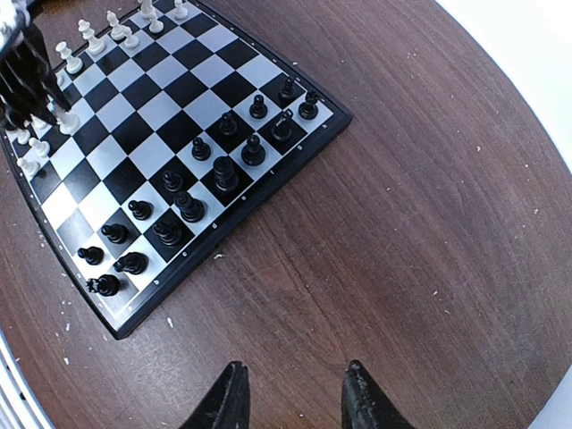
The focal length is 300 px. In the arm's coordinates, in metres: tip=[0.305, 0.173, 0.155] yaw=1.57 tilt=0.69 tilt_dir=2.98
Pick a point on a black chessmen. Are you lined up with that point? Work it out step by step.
Black chessmen: pixel (253, 154)
Spot straight below the gripper: (271, 327)
Error right in the picture ≈ -0.016 m
Error up in the picture ≈ 0.133 m
Picture right, in the arm's axes = (cos(yaw), sin(yaw)) = (cos(1.57), sin(1.57)) = (0.001, 1.000)
Picture up, in the arm's axes = (-sin(yaw), cos(yaw)) = (-1.000, 0.001)
Move = error right * picture right + error up * picture up = -0.016 * (0.001, 1.000) + 0.133 * (-1.000, 0.001) = (-0.133, -0.016) m
Goal = tip + move = (0.305, 0.173) + (-0.133, -0.016) = (0.172, 0.157) m
Length of the move = sqrt((-0.133)^2 + (-0.016)^2) = 0.134 m
Lined up (within 0.02 m)? 0.134 >= 0.02, so no
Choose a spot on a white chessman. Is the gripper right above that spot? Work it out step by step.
White chessman: pixel (40, 147)
Spot straight below the gripper: (271, 327)
Error right in the picture ≈ -0.225 m
Error up in the picture ≈ 0.147 m
Picture right, in the arm's axes = (cos(yaw), sin(yaw)) = (cos(1.57), sin(1.57)) = (0.001, 1.000)
Picture up, in the arm's axes = (-sin(yaw), cos(yaw)) = (-1.000, 0.001)
Move = error right * picture right + error up * picture up = -0.225 * (0.001, 1.000) + 0.147 * (-1.000, 0.001) = (-0.147, -0.225) m
Goal = tip + move = (0.305, 0.173) + (-0.147, -0.225) = (0.158, -0.052) m
Length of the move = sqrt((-0.147)^2 + (-0.225)^2) = 0.269 m
Lined up (within 0.02 m)? 0.269 >= 0.02, so no
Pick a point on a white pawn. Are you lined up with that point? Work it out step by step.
White pawn: pixel (74, 64)
Spot straight below the gripper: (271, 327)
Error right in the picture ≈ -0.216 m
Error up in the picture ≈ 0.244 m
Picture right, in the arm's axes = (cos(yaw), sin(yaw)) = (cos(1.57), sin(1.57)) = (0.001, 1.000)
Picture up, in the arm's axes = (-sin(yaw), cos(yaw)) = (-1.000, 0.001)
Move = error right * picture right + error up * picture up = -0.216 * (0.001, 1.000) + 0.244 * (-1.000, 0.001) = (-0.244, -0.216) m
Goal = tip + move = (0.305, 0.173) + (-0.244, -0.216) = (0.061, -0.043) m
Length of the move = sqrt((-0.244)^2 + (-0.216)^2) = 0.326 m
Lined up (within 0.02 m)? 0.326 >= 0.02, so no
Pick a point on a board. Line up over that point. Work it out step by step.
Board: pixel (149, 97)
Spot straight below the gripper: (271, 327)
Error right in the picture ≈ -0.116 m
Error up in the picture ≈ 0.196 m
Picture right, in the arm's axes = (cos(yaw), sin(yaw)) = (cos(1.57), sin(1.57)) = (0.001, 1.000)
Picture up, in the arm's axes = (-sin(yaw), cos(yaw)) = (-1.000, 0.001)
Move = error right * picture right + error up * picture up = -0.116 * (0.001, 1.000) + 0.196 * (-1.000, 0.001) = (-0.196, -0.116) m
Goal = tip + move = (0.305, 0.173) + (-0.196, -0.116) = (0.109, 0.057) m
Length of the move = sqrt((-0.196)^2 + (-0.116)^2) = 0.228 m
Already lined up (within 0.02 m)? 0.228 >= 0.02, so no
